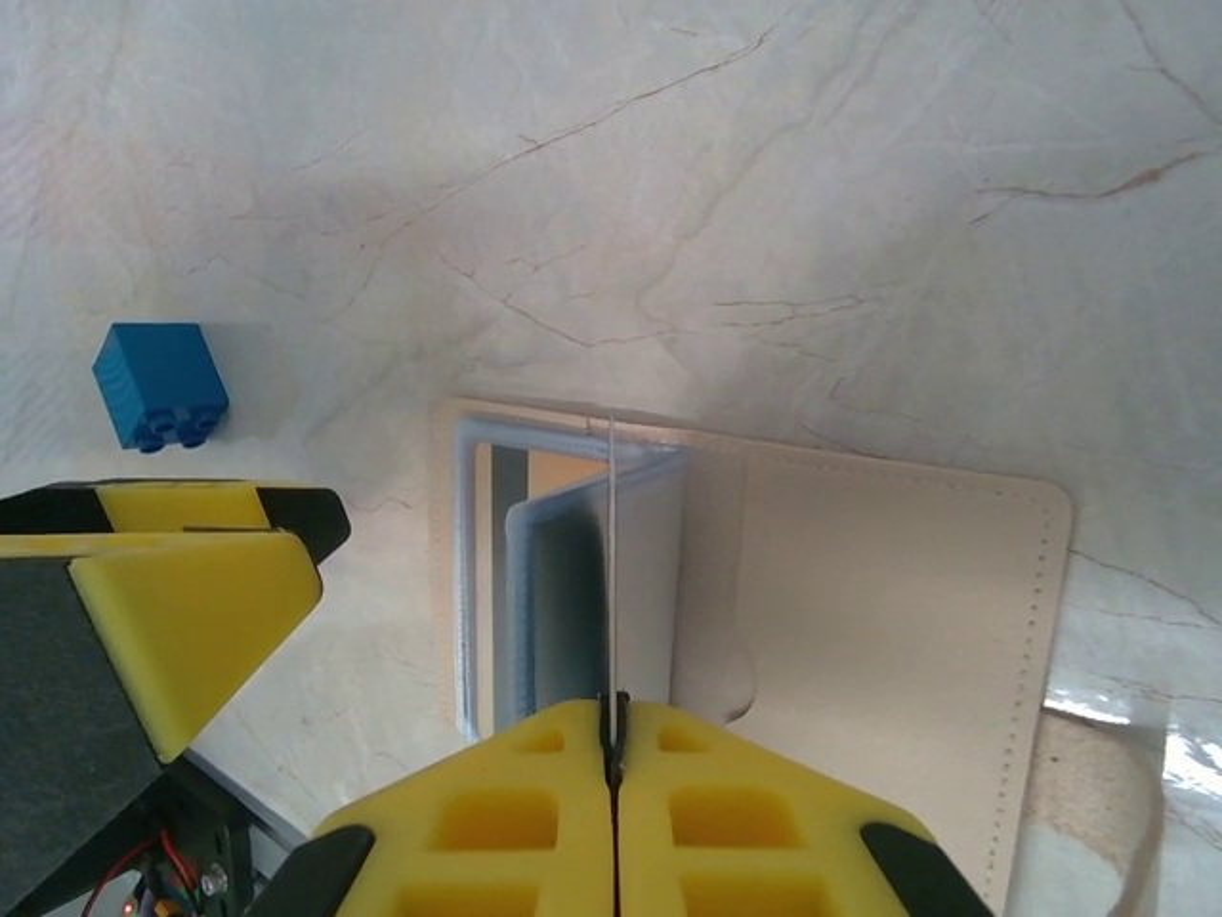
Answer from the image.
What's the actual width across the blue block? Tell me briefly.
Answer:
I'd estimate 4.2 cm.
